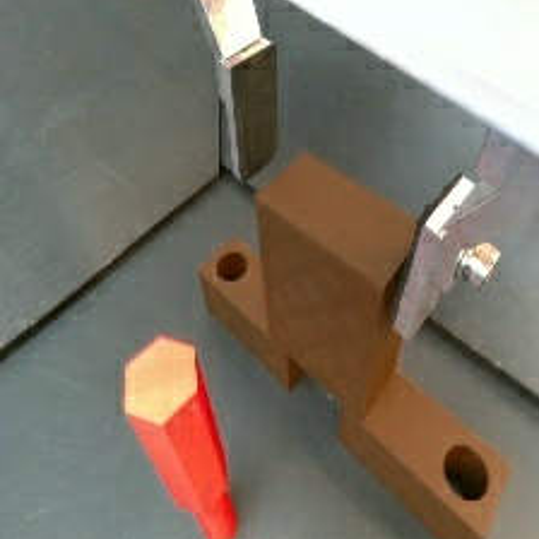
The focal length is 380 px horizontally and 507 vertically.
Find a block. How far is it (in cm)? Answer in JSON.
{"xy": [167, 407], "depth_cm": 10.3}
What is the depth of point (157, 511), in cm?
18.6
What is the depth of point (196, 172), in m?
0.305
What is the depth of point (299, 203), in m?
0.145
